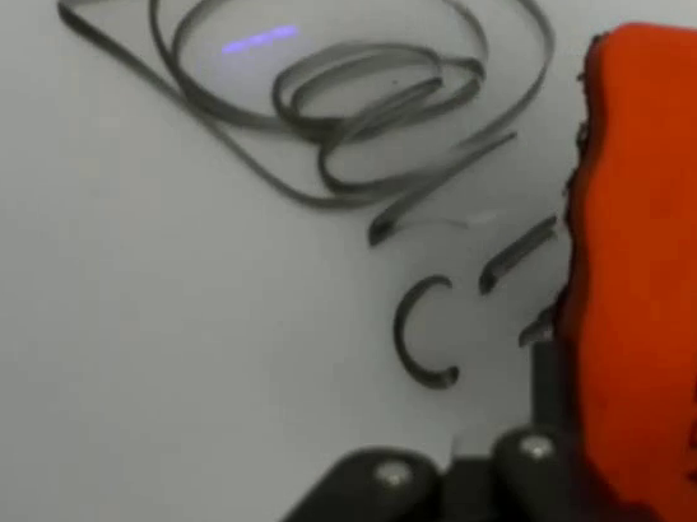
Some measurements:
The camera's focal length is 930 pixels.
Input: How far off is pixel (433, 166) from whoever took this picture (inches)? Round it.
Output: 10 inches
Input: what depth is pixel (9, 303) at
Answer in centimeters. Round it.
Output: 31 centimeters
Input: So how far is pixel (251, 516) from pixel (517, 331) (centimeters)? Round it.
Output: 11 centimeters
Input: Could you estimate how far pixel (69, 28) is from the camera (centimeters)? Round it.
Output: 27 centimeters
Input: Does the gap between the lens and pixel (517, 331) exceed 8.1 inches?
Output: yes
